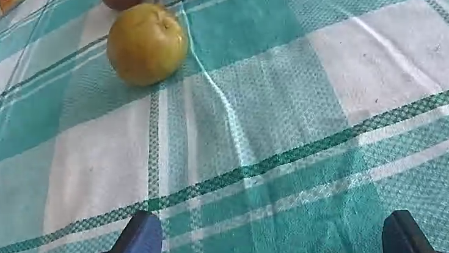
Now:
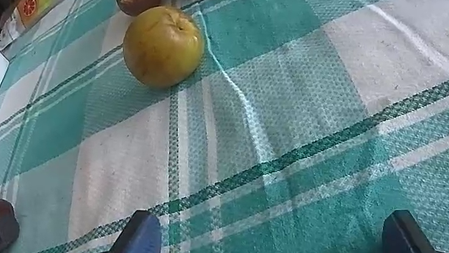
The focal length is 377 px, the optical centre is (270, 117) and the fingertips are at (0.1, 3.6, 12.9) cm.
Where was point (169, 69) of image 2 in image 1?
[152, 68]
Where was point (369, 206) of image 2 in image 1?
[347, 214]
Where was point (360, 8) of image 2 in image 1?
[344, 20]
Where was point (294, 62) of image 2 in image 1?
[276, 69]
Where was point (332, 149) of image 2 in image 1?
[313, 157]
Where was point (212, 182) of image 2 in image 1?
[192, 183]
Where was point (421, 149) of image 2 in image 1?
[398, 162]
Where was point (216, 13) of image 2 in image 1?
[200, 13]
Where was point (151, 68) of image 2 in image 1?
[134, 65]
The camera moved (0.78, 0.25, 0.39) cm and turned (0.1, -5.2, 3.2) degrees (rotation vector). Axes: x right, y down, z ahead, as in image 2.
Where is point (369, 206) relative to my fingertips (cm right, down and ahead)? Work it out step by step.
Same point in image 1: (347, 214)
Lens distortion: small
Corrected for the turn = (347, 214) rotated by (-0.1, 5.2, -3.2) degrees = (389, 211)
Parallax in x = 389 - 369 = 20 px
Pixels from centre = 389 - 270 = 119 px
Depth = (focal length · move right - pixels from centre · move ahead) / parallax = (377 · 0.78 - 119 · 0.39) / 20 = (294.06 - 46.41) / 20 = 247.65 / 20 = 12.4 cm
Right of the camera ≈ 3.4 cm
Down from the camera ≈ 3.1 cm
Offset = (right, down, depth) - fingertips = (3.4, 3.1, 12.4) - (0.1, 3.6, 12.9) = (3.3, -0.5, -0.5) cm
Would closing now pinch that exact spot? maybe
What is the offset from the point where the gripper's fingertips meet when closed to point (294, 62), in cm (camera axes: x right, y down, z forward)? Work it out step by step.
Same point in image 1: (276, 69)
Lens distortion: small
Corrected for the turn = (276, 69) rotated by (-0.1, 5.2, -3.2) degrees = (308, 68)
Parallax in x = 308 - 294 = 14 px
Pixels from centre = 308 - 270 = 38 px
Depth = (focal length · move right - pixels from centre · move ahead) / parallax = (377 · 0.78 - 38 · 0.39) / 14 = (294.06 - 14.82) / 14 = 279.24 / 14 = 19.9 cm
Right of the camera = (x - centre x) · depth / focal length = (294 - 270) · 19.9 / 377 = 1.3 cm
Down from the camera = (y - centre y) · depth / focal length = (62 - 117) · 19.9 / 377 = -2.9 cm
Offset = (right, down, depth) - fingertips = (1.3, -2.9, 19.9) - (0.1, 3.6, 12.9) = (1.2, -6.5, 7.0) cm
Would closing now pinch that exact spot? no
